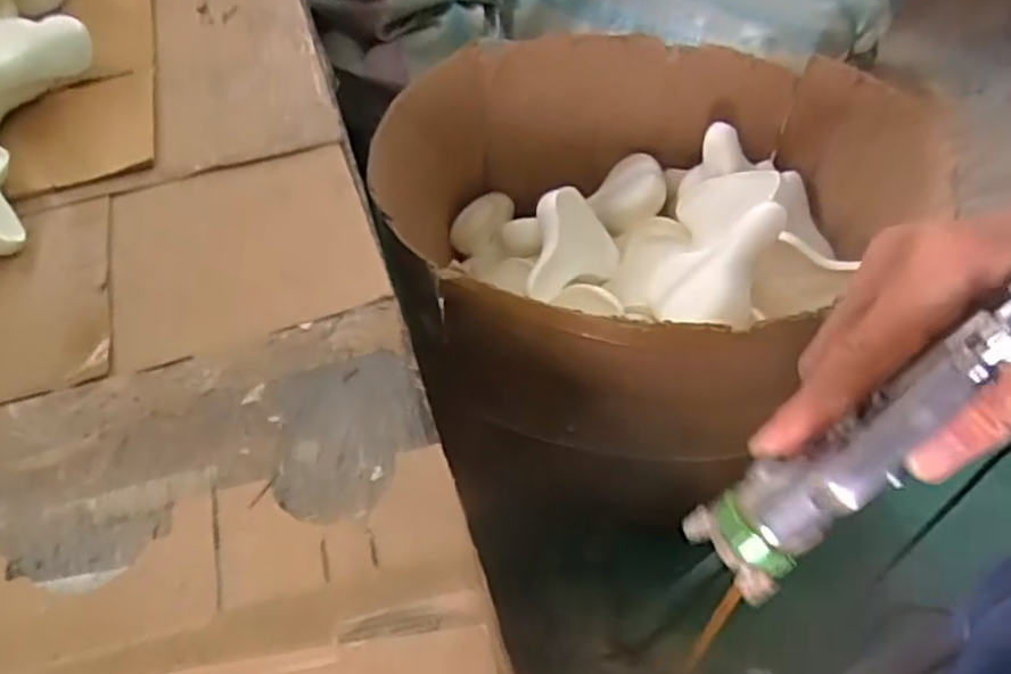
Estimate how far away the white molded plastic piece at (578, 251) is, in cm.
134.4
